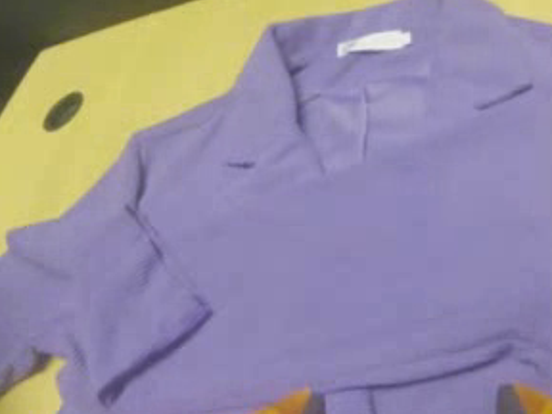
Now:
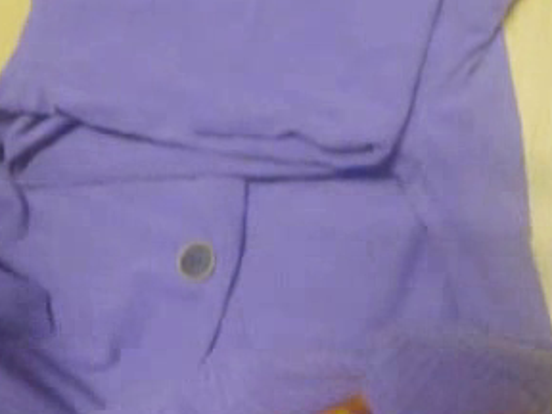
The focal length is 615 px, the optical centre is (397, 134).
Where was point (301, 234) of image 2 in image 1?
out of view
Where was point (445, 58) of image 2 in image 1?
out of view
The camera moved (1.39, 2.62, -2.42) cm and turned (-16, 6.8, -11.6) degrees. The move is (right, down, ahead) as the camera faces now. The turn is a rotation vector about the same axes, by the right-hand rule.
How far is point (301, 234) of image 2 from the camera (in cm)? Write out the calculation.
In image 1: out of view, so can't triangulate
Depth by eye ≈ 30.0 cm
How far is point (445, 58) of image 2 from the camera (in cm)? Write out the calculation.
In image 1: out of view, so can't triangulate
Depth by eye ≈ 32.9 cm
